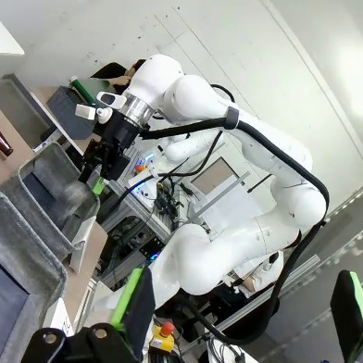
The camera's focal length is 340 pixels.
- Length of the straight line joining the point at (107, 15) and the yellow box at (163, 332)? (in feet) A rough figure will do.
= 9
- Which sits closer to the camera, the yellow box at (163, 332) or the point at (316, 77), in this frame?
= yellow box at (163, 332)
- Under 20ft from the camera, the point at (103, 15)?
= yes
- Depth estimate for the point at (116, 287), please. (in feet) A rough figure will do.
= 7
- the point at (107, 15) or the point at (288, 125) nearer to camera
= point at (107, 15)
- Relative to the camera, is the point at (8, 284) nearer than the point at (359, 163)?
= yes
